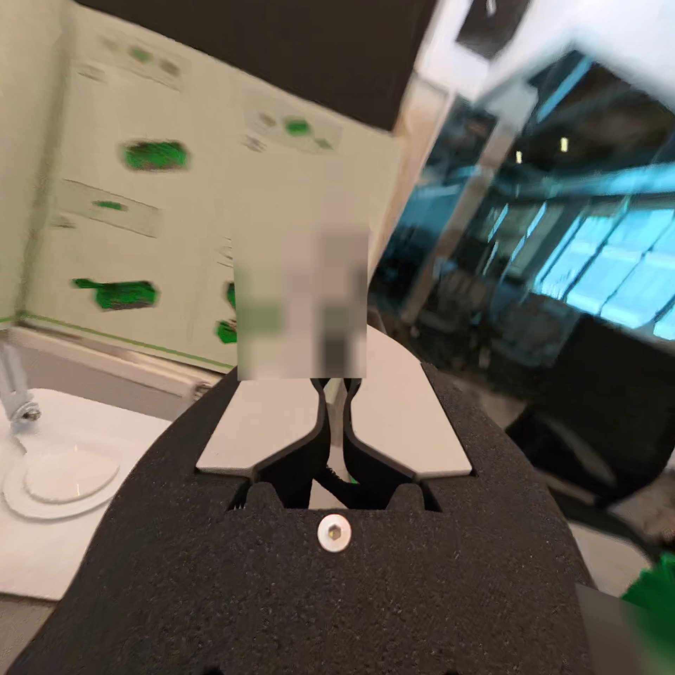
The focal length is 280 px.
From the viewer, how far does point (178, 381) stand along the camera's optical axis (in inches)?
6.78

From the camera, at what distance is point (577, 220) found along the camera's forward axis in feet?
11.91

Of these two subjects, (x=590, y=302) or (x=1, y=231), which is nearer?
(x=1, y=231)

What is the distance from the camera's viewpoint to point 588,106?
270.8 centimetres

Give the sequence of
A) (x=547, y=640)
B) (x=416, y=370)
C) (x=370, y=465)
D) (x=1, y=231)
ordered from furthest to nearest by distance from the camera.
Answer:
1. (x=1, y=231)
2. (x=416, y=370)
3. (x=370, y=465)
4. (x=547, y=640)

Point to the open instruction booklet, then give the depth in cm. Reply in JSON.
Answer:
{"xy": [146, 219], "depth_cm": 16.7}

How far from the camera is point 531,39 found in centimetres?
215.9

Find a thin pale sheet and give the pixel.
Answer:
(335, 419)

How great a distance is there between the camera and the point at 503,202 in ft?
11.68

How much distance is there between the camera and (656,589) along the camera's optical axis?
27.8 centimetres

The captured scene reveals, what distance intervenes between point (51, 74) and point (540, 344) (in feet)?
12.24

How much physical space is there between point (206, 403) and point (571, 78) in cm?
391.6

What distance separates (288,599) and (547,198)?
15.548ft

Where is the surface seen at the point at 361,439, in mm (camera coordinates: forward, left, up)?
(70, -6, -25)

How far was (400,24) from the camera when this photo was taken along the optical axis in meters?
0.17

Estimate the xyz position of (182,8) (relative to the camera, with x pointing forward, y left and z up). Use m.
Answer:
(0.157, 0.086, 0.183)

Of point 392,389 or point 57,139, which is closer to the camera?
point 392,389

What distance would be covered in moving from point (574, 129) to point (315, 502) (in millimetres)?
4430

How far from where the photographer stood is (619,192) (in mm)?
3366
